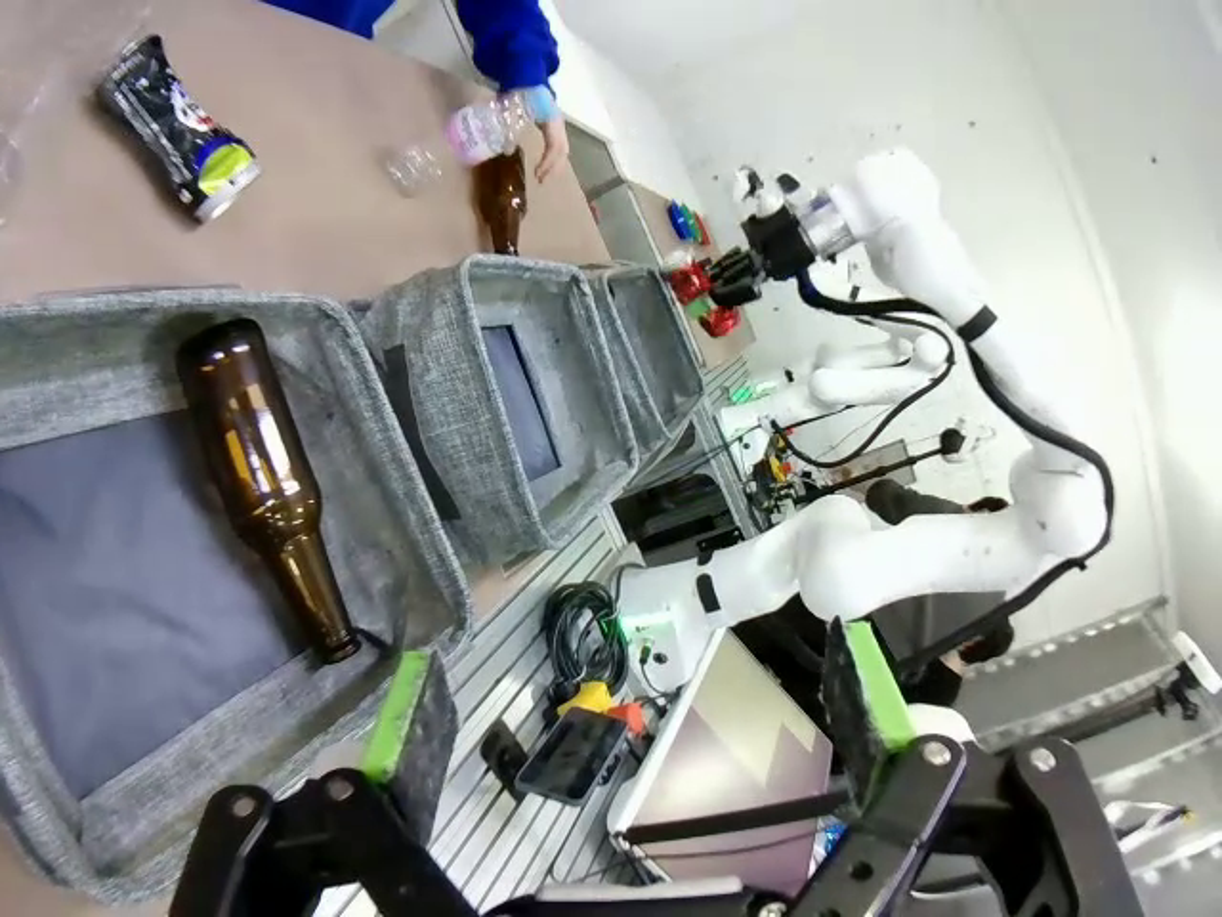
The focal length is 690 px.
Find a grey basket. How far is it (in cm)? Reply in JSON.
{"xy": [426, 325], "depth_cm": 45.4}
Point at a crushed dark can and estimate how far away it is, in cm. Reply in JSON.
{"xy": [205, 161], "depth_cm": 34.5}
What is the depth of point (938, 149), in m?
2.811
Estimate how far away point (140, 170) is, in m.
0.340
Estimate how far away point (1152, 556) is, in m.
2.928
